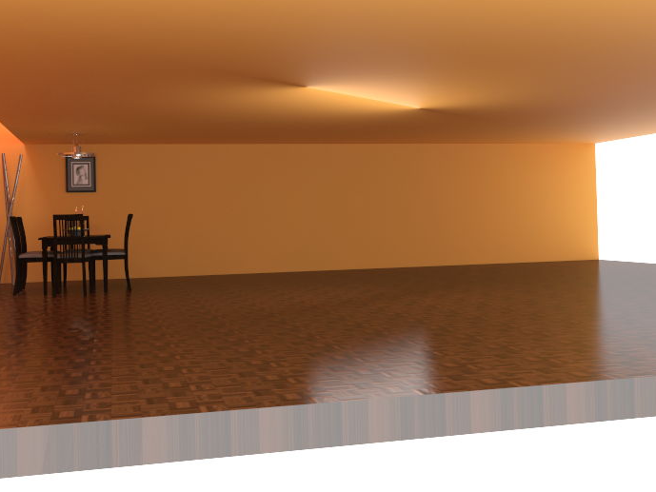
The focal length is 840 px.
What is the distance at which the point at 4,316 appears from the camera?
658 centimetres

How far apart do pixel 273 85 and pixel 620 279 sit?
4.44 metres

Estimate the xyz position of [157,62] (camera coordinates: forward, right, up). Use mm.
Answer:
(5318, -1084, 1168)

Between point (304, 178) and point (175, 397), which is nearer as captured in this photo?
point (175, 397)

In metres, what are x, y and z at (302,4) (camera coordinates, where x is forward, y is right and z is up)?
(3.95, -0.12, 1.15)

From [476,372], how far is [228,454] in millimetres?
1205

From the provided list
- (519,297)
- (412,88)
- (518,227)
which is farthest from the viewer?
(518,227)

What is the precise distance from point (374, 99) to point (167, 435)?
469 cm

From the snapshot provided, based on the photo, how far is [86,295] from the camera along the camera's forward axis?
8245mm

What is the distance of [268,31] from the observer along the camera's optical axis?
4522mm

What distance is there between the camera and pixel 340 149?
11.5 metres

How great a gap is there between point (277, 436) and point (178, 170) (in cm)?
813

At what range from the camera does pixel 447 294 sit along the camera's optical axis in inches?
295

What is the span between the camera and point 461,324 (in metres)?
5.43

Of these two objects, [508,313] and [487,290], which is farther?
[487,290]

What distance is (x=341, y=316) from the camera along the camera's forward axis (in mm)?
6014

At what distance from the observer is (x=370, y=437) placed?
326cm

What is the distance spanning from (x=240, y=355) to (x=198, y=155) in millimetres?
6940

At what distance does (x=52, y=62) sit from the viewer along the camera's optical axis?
523cm

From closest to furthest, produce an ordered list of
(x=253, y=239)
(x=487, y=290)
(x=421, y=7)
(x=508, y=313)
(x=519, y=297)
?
(x=421, y=7) → (x=508, y=313) → (x=519, y=297) → (x=487, y=290) → (x=253, y=239)

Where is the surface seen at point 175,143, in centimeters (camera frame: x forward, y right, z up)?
(1078, -195, 132)

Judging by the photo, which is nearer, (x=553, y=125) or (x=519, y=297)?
(x=519, y=297)

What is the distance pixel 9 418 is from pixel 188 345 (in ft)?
5.64
